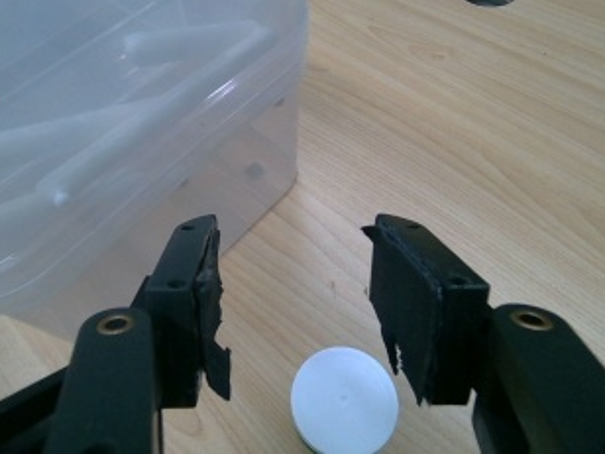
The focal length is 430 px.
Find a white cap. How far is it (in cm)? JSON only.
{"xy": [342, 396], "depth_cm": 15.9}
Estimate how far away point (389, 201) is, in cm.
26.2
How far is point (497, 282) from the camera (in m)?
0.231
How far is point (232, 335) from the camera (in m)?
0.228
